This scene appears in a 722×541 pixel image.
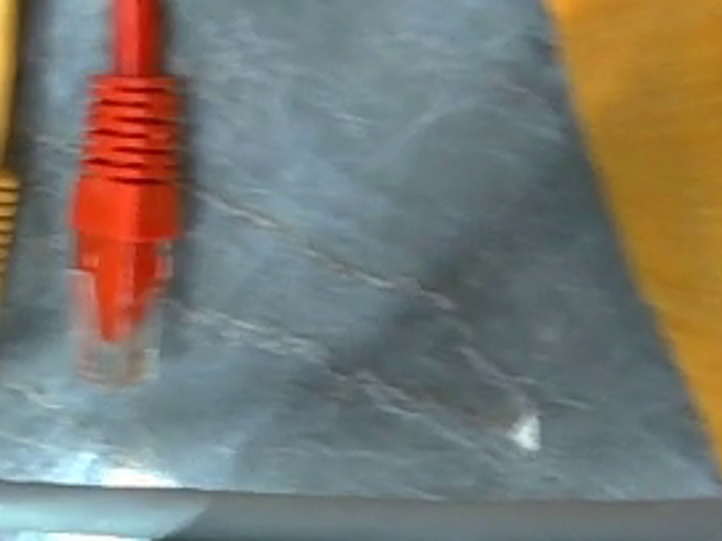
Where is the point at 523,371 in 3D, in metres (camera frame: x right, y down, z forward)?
(0.025, 0.016, 0.164)

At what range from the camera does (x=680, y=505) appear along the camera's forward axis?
0.110 meters

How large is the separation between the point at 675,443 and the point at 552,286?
33mm

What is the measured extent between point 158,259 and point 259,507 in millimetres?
45

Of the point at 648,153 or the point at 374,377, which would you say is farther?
the point at 374,377

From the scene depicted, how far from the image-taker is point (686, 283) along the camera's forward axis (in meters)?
0.143

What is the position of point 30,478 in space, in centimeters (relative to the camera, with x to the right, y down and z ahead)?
(-5.3, 3.4, 16.2)

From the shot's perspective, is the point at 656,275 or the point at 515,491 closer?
the point at 656,275

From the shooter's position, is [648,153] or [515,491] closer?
[648,153]

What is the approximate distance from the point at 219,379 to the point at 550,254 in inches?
2.08

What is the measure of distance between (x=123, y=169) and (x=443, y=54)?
47mm

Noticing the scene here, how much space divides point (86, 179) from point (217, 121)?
0.020 metres

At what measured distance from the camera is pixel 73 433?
0.161m

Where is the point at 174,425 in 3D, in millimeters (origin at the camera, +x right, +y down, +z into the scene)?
(-29, 24, 162)

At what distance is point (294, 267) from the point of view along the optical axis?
6.18 inches

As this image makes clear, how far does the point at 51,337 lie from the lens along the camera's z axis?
0.513ft

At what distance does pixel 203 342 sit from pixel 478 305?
0.137 feet

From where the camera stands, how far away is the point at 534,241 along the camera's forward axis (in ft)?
0.522

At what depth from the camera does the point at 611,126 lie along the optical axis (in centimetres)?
14.0

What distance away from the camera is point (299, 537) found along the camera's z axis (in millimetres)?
121

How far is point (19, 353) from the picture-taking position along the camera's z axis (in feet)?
0.514
